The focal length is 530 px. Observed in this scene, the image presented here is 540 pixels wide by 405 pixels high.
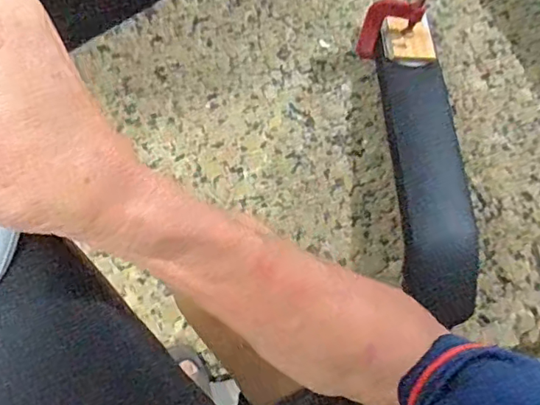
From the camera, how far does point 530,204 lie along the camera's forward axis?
2.929 feet

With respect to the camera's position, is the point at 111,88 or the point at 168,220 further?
the point at 111,88

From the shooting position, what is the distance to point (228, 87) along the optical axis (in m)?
1.02

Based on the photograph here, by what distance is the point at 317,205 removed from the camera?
91.5cm

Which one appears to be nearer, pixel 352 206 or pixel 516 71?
pixel 352 206

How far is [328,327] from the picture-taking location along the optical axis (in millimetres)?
304

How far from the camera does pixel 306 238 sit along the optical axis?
2.912 feet

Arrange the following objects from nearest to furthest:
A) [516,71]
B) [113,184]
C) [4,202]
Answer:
[4,202] → [113,184] → [516,71]

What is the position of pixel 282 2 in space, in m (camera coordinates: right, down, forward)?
(0.026, -0.415, 1.117)

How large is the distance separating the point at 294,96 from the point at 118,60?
0.35 m

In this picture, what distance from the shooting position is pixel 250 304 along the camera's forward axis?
0.28m

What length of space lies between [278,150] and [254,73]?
0.18m

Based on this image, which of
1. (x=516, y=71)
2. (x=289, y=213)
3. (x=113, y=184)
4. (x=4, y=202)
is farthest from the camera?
(x=516, y=71)

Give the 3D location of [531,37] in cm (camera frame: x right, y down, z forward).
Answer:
(51.6, -32.4, 105.5)

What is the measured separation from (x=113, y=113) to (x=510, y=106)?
733mm

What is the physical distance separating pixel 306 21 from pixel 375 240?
0.49 meters

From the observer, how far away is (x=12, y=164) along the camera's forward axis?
185 mm

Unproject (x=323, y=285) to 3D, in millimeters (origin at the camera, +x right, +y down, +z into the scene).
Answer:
(30, 48, 303)

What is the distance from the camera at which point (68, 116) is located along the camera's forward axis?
7.77 inches

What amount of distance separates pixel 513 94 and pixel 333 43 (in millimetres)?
354

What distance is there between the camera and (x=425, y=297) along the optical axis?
83.9 cm

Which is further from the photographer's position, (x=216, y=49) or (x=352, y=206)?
(x=216, y=49)

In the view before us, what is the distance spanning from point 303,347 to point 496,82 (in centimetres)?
86.4
